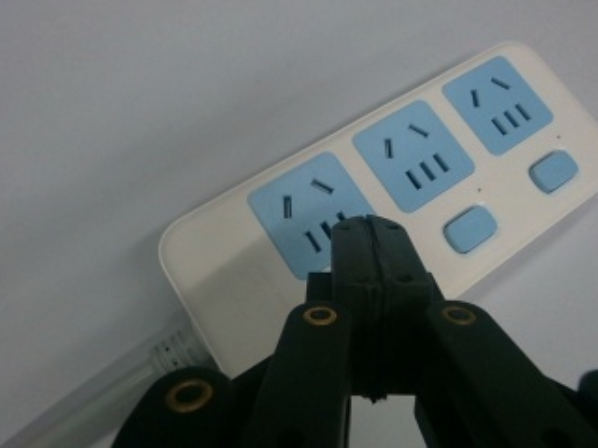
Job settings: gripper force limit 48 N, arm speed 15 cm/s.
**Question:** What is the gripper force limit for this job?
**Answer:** The gripper force limit is 48 N.

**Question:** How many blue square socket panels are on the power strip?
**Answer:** There are three blue square socket panels on the power strip.

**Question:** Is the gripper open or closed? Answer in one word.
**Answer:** Closed

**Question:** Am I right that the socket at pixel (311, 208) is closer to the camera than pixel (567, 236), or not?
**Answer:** yes

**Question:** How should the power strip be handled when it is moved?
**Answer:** Hold it by its white casing, keep anything metal out of the slots, and avoid pulling on the cable.

